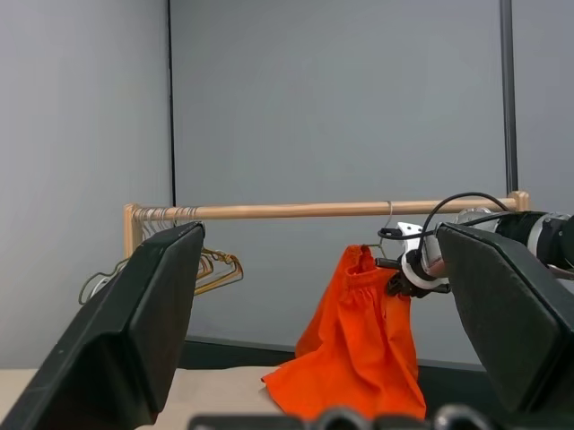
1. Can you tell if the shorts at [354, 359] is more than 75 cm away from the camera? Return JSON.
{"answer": false}
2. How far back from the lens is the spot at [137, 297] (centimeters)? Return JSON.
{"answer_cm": 6.5}
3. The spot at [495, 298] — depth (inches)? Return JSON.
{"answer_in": 3.0}
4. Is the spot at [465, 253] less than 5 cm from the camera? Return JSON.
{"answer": false}
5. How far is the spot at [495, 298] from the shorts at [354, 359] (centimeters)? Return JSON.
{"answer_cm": 55.9}
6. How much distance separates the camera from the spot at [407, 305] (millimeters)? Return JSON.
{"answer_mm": 575}
